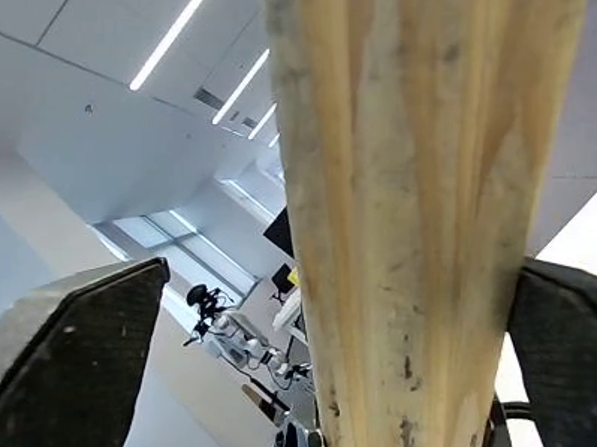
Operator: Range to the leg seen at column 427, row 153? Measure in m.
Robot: Roughly 0.069 m.
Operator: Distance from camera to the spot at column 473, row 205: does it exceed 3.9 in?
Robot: No.
